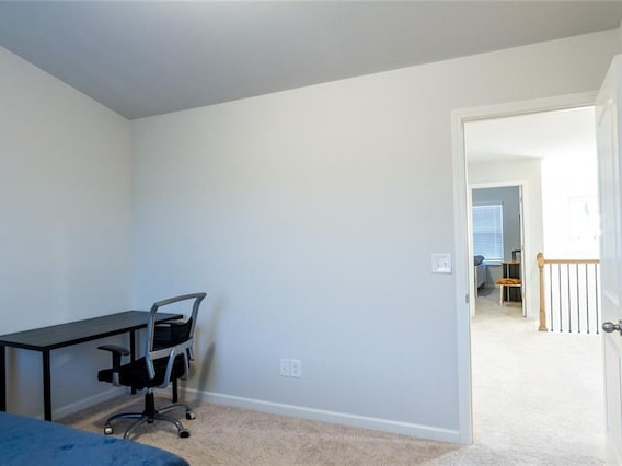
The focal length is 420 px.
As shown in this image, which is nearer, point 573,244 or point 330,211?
point 330,211

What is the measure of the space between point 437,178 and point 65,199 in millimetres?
2633

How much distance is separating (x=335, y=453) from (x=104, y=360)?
2.07 meters

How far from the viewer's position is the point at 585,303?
539cm

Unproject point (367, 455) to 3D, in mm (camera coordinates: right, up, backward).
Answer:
(320, -1264, -2379)

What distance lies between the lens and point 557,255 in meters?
6.79

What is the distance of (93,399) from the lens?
10.7ft

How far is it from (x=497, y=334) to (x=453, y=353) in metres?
3.13

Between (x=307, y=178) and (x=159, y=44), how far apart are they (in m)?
1.24

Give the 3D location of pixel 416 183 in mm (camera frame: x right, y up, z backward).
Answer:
(657, 310, -2609)

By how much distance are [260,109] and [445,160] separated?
139 cm

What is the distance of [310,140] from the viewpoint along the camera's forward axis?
2.92 metres

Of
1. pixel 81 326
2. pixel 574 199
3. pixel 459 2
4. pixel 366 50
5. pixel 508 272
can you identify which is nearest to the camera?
pixel 459 2

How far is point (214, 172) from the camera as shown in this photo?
3.27 metres

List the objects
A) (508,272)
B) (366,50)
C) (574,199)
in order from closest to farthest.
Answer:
(366,50)
(574,199)
(508,272)

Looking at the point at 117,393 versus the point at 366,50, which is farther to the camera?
the point at 117,393

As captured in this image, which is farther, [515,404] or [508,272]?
[508,272]

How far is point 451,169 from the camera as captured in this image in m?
2.51

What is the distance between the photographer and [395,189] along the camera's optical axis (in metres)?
2.66

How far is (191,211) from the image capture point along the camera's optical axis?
3.36 metres

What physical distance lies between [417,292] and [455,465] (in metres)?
0.95

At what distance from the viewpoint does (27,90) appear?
284 centimetres

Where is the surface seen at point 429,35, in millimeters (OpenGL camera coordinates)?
(650, 1082, -2296)
